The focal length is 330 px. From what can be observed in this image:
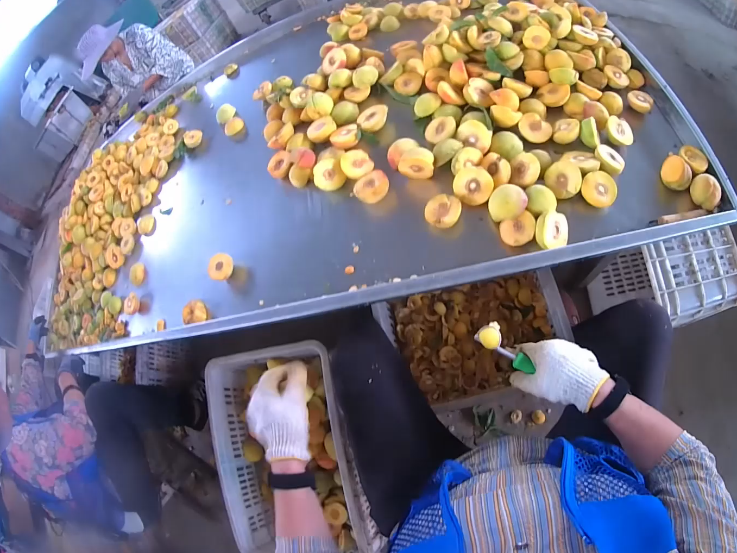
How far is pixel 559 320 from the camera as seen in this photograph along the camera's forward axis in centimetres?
54.9

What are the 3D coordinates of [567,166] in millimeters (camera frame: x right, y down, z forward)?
(312, -178, 442)

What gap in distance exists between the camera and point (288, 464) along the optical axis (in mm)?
360

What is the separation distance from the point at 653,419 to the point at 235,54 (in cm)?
159.8

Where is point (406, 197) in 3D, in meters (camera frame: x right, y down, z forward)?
(0.067, -0.144, 0.596)

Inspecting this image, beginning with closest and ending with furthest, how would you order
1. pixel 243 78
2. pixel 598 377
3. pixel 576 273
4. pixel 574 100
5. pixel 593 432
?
pixel 598 377
pixel 593 432
pixel 574 100
pixel 576 273
pixel 243 78

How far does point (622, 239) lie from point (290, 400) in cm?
51.4

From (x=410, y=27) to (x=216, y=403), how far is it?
1189 millimetres

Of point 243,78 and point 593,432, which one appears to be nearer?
point 593,432

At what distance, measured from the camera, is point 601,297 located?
2.440ft

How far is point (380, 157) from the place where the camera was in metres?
0.632

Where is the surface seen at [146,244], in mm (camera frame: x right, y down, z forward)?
(-643, -88, 800)

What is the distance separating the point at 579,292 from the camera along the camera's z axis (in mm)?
778

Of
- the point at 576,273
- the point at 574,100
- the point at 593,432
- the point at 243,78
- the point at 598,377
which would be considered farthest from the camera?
the point at 243,78

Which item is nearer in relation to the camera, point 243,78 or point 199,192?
point 199,192

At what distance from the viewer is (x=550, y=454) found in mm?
326

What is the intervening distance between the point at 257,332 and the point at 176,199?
0.474 m

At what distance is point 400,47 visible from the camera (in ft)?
2.254

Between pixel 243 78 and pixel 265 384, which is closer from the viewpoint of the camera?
pixel 265 384

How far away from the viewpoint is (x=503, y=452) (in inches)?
14.81

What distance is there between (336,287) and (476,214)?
26.4 cm

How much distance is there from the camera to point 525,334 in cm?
61.8

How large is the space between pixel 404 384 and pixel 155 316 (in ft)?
2.115
